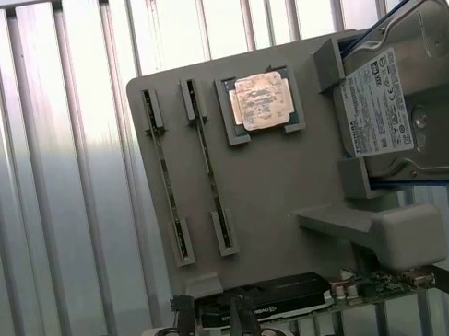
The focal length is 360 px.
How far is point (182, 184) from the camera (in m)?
0.30
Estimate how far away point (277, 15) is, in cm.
31.4
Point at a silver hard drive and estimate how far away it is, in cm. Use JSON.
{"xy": [411, 101], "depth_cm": 20.7}
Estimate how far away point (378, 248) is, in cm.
18.5
